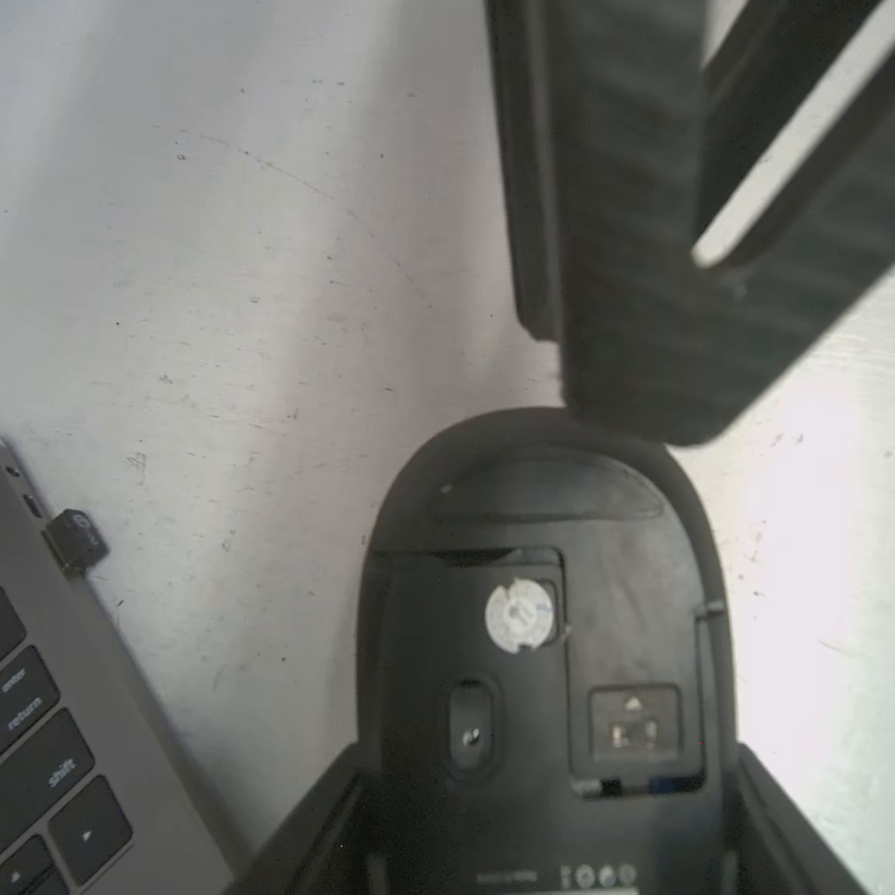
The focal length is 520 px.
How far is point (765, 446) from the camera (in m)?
0.134
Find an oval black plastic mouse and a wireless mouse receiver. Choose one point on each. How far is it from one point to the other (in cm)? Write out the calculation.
Oval black plastic mouse: pixel (543, 649), depth ~ 8.7 cm
Wireless mouse receiver: pixel (75, 540), depth ~ 14.2 cm
Gap across the image ~ 12.3 cm
Depth gap = 14.2 - 8.7 = 5.5 cm
Straight-line distance = sqrt(gap across the image**2 + depth gap**2) = sqrt(12.3**2 + 5.5**2) = 13.5 cm
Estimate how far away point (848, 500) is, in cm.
13.0
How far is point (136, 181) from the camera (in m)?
0.171
